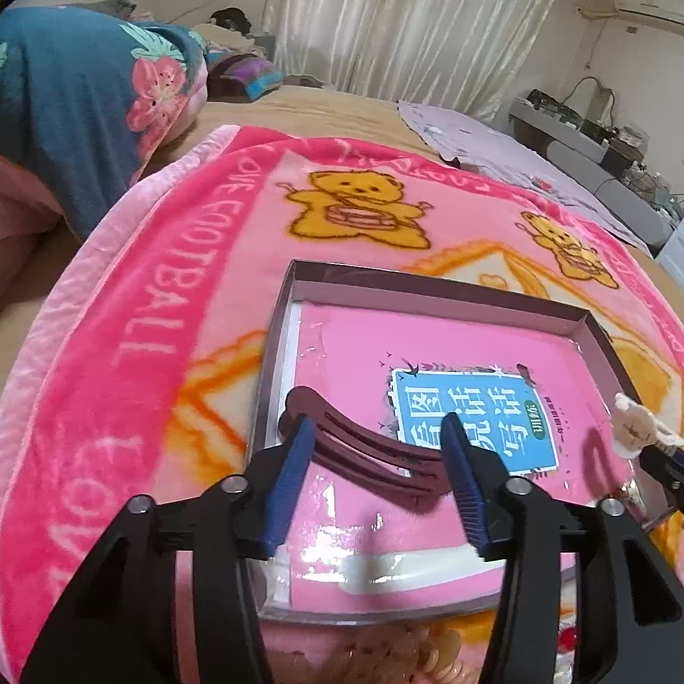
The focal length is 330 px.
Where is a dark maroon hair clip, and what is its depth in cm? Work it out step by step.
Position in the image: (370, 457)
Edge pixels: (349, 482), (374, 431)
Span in pixels = sqrt((374 - 349)^2 + (482 - 431)^2) = 57 px
Real span ≈ 3.2 cm
Distance = focal length * real span / span in pixels = 330 * 3.2 / 57 = 18.5 cm
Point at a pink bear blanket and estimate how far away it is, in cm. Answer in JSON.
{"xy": [161, 301], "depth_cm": 22.5}
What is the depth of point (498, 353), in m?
0.273
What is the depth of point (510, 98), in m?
2.090
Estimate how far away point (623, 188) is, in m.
1.353
